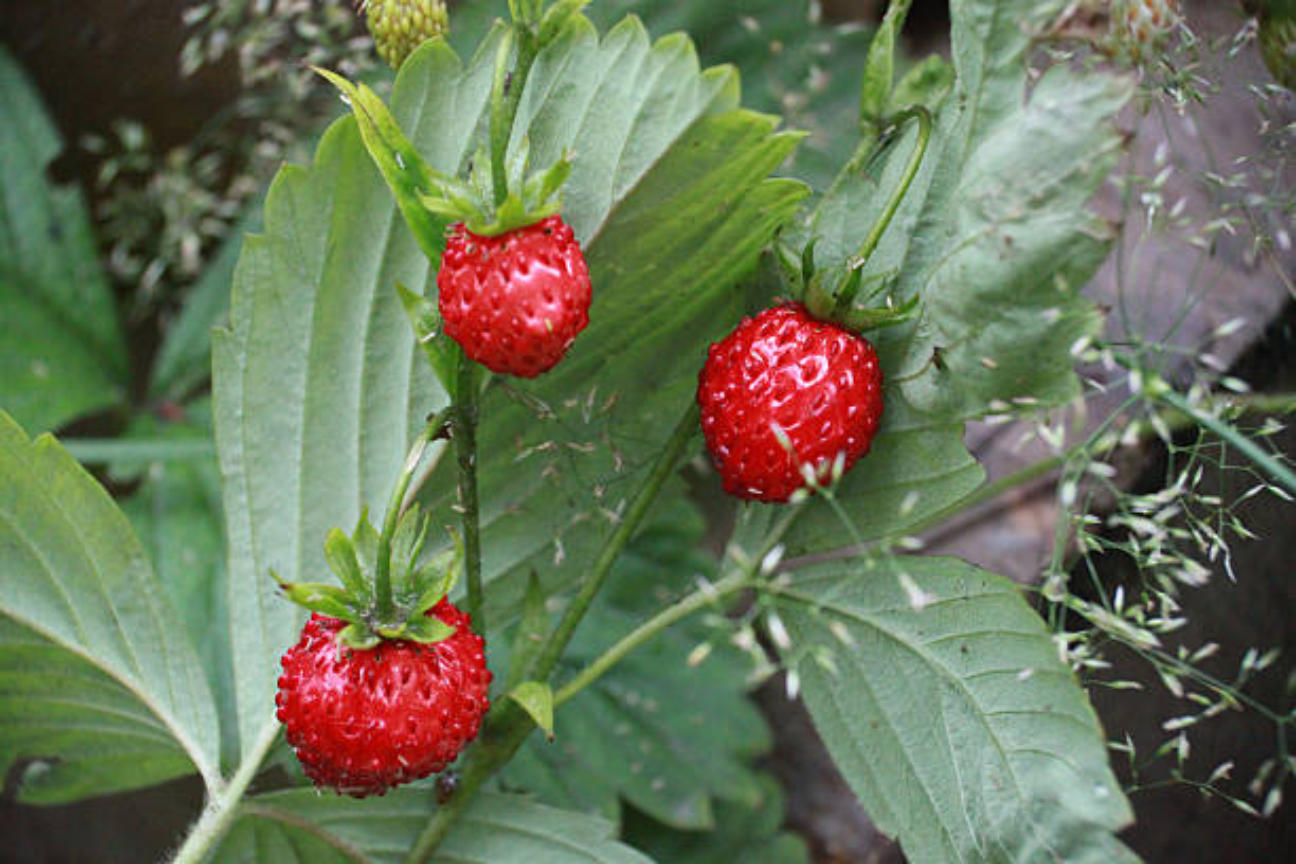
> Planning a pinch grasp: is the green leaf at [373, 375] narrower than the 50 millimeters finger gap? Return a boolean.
True
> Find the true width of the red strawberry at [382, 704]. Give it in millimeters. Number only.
13
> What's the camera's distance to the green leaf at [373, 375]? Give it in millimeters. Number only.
133
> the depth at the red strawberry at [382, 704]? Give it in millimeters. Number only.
114
